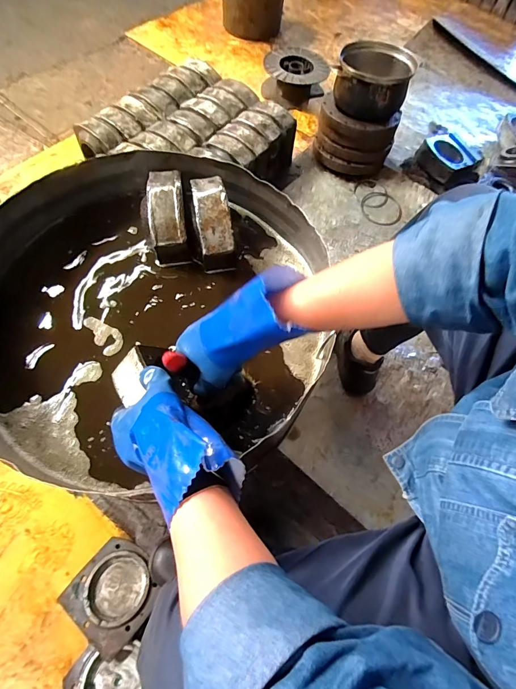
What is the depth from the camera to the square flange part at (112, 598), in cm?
70.0
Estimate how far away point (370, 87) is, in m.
0.992
